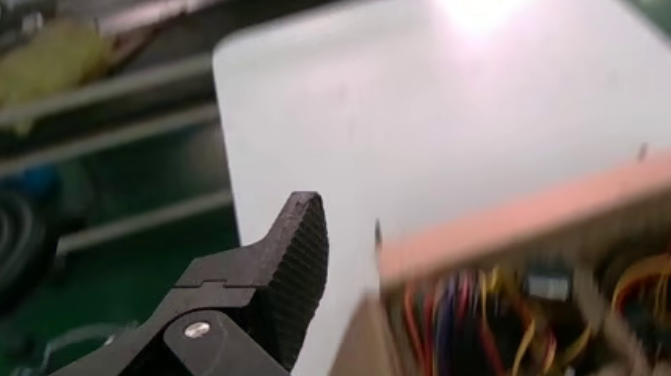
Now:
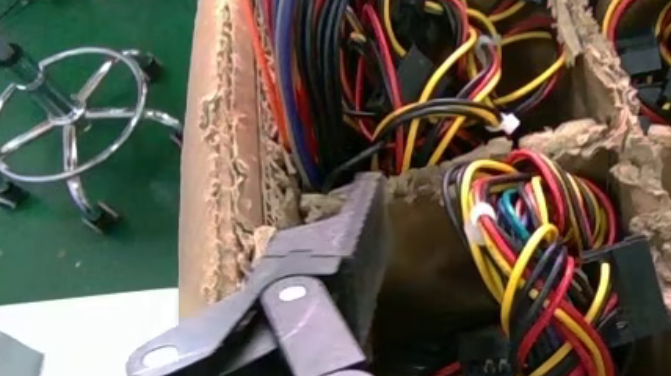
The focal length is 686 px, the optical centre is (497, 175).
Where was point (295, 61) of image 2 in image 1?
[446, 362]
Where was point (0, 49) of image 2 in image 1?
[14, 343]
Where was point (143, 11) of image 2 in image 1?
[137, 285]
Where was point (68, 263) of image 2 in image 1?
out of view
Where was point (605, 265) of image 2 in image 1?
out of view
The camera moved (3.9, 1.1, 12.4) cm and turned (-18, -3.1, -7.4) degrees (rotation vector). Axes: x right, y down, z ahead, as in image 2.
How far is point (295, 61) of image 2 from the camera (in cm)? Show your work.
Same point in image 1: (446, 362)
Lens distortion: small
With the camera's turn undone = (446, 362) rotated by (18, 3.1, 7.4) degrees = (475, 137)
Shift in x = 475 - 295 = 180 px
Pixels from centre = 475 - 497 = -22 px
Depth = (focal length × move right - pixels from centre × move ahead) / shift = (686 × 3.9 - (-22) × 12.4) / 180 = (2675.4 - (-272.8)) / 180 = 2948.2 / 180 = 16.4 cm
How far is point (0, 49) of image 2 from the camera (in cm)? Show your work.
Same point in image 1: (14, 343)
Lens distortion: small
With the camera's turn undone = (14, 343) rotated by (18, 3.1, 7.4) degrees = (70, 65)
Shift in x = 70 - 0 = 70 px
Pixels from centre = 70 - 497 = -427 px
Depth = (focal length × move right - pixels from centre × move ahead) / shift = (686 × 3.9 - (-427) × 12.4) / 70 = (2675.4 - (-5294.8)) / 70 = 7970.2 / 70 = 113.9 cm
